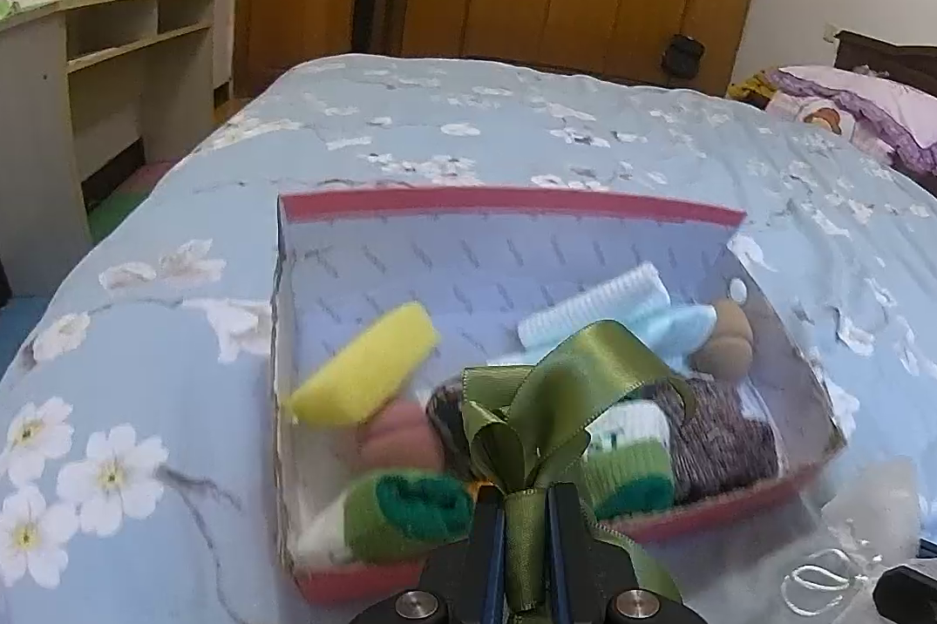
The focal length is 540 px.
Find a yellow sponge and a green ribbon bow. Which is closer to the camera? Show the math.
Yellow sponge: at (365, 379), depth ≈ 22.2 cm
Green ribbon bow: at (557, 405), depth ≈ 13.1 cm
Comparison: 13.1 < 22.2
Closer: green ribbon bow
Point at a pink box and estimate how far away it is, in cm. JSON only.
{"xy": [505, 205], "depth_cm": 27.4}
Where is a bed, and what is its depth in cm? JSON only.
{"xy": [444, 126], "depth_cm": 67.3}
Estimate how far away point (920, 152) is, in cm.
105.1
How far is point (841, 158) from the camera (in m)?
1.083
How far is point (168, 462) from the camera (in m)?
0.212
